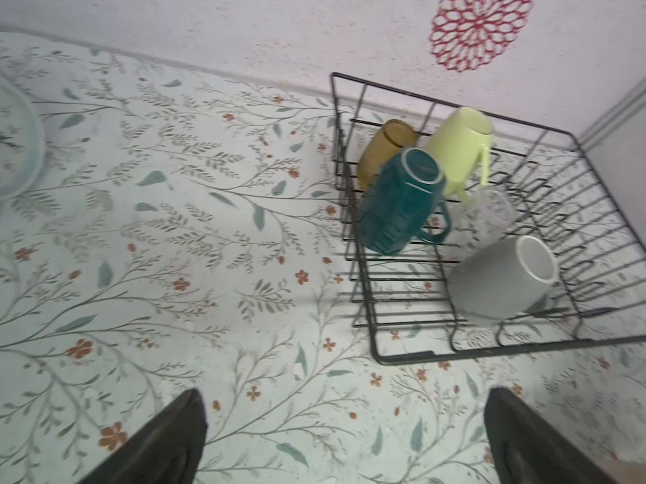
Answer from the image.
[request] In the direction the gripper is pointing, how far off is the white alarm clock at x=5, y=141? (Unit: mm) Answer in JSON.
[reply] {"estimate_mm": 221}
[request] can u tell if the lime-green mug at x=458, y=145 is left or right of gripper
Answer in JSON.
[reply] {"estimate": "right"}
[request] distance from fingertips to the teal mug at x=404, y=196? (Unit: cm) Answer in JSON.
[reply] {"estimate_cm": 23.3}
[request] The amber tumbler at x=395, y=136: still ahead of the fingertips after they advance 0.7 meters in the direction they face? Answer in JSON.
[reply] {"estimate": false}
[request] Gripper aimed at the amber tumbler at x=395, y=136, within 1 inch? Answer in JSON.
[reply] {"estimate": false}
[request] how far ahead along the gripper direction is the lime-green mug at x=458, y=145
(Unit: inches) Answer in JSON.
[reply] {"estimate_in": 13.8}
